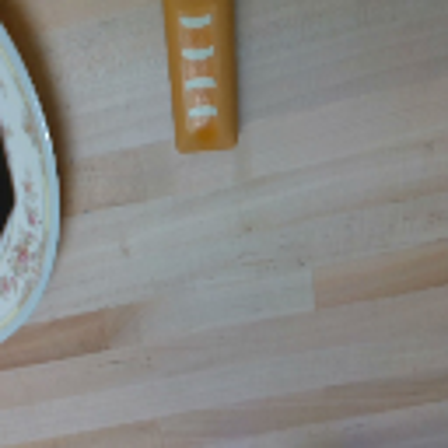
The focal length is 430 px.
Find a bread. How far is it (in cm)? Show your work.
Position in the image: (204, 75)
Edges: (172, 77), (235, 73)
Apparent size = sqrt((235 - 172)^2 + (77 - 73)^2) = 63 px
True size ≈ 4.5 cm
Distance = focal length * true size / apparent size = 430 * 4.5 / 63 = 30.7 cm
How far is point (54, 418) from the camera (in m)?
0.45
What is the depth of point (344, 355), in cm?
41.8
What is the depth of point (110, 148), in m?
0.35
